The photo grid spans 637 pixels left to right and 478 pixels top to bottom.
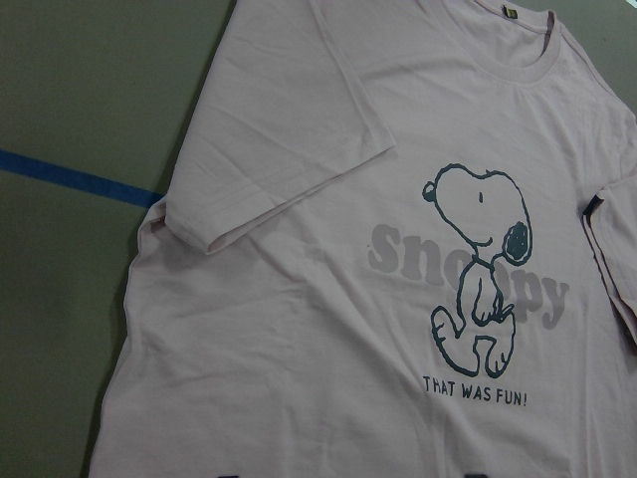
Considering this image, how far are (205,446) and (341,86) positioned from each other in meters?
0.246

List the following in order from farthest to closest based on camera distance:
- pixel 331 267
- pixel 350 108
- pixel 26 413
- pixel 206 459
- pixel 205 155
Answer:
pixel 350 108 > pixel 331 267 > pixel 205 155 > pixel 206 459 > pixel 26 413

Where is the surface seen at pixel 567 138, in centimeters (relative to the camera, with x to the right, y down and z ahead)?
(24.2, -10.0, 44.9)

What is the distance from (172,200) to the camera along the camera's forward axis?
0.256m

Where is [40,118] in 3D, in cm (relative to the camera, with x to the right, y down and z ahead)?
(-14.3, -6.3, 23.6)

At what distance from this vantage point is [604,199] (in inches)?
17.63

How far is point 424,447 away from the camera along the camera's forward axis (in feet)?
1.042

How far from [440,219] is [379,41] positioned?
5.64 inches

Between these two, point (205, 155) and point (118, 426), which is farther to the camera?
point (205, 155)

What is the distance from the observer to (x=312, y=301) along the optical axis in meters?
0.291

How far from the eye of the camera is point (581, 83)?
47.8cm

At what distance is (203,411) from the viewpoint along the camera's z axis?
0.251 meters

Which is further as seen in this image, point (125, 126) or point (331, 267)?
point (331, 267)

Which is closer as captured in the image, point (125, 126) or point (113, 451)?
point (113, 451)

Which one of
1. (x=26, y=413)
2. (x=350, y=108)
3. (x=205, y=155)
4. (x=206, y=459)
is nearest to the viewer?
(x=26, y=413)

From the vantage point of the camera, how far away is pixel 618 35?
0.534 metres

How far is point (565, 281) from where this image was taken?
16.39 inches

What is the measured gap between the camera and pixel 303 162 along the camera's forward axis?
303mm

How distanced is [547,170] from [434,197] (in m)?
0.147

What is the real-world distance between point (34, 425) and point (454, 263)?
285mm

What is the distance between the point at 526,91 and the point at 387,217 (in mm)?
214

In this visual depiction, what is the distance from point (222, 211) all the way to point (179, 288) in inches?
1.95

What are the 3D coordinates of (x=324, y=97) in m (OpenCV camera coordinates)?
(0.004, -0.100, 0.319)
